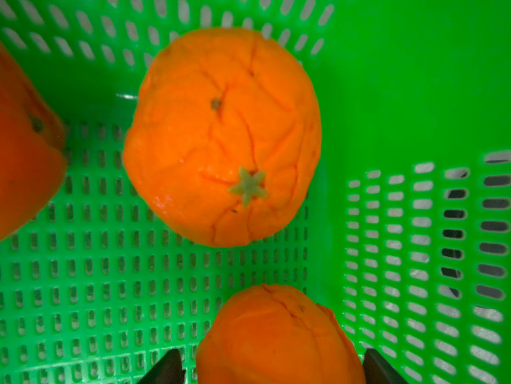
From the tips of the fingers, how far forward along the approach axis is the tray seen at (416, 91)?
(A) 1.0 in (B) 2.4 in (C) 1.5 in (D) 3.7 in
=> C
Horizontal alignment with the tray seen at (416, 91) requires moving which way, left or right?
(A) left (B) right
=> B
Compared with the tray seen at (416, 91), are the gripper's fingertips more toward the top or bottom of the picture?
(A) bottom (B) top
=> A
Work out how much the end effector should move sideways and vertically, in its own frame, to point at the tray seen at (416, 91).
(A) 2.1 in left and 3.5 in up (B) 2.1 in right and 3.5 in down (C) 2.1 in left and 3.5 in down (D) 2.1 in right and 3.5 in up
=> D
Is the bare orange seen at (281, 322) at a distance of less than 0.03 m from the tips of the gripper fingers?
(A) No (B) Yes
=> B
